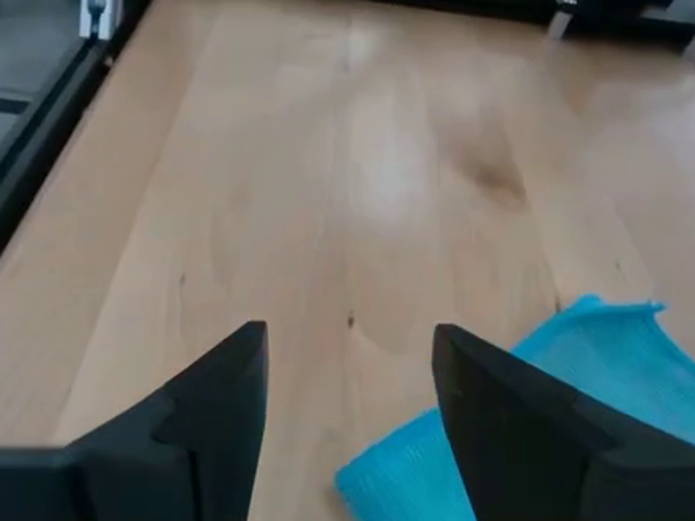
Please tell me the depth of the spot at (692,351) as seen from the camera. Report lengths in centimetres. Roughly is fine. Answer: 22
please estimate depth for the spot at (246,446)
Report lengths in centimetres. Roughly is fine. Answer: 9
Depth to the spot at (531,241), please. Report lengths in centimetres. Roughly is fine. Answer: 25
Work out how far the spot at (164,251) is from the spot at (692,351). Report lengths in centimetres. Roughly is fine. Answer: 22
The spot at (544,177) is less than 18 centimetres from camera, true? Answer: no
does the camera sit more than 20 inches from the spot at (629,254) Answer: no
